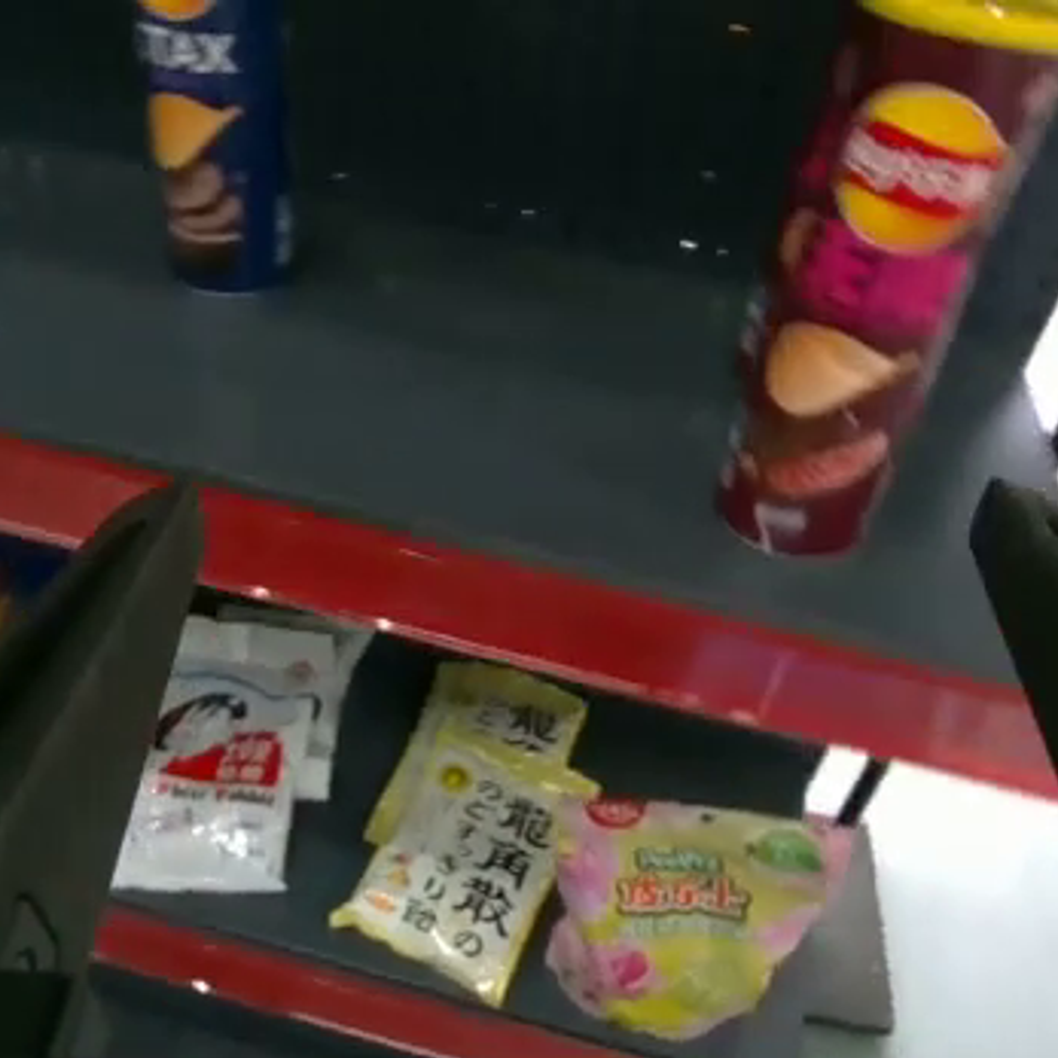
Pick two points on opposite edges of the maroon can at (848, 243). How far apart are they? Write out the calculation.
Real size ≈ 6.2 cm
Opposite edges: (787, 214), (961, 297)
Apparent size = √((961 − 787)² + (297 − 214)²) = 193 px
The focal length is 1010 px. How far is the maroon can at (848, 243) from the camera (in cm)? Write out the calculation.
Depth = focal length × real size / apparent size = 1010 × 6.2 / 193 = 32.4 cm
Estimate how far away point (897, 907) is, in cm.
136.3
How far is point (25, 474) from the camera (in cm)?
41.4
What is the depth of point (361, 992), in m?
0.684
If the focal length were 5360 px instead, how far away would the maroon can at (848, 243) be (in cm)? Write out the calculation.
Depth = focal length × real size / apparent size = 5360 × 6.2 / 193 = 172.2 cm
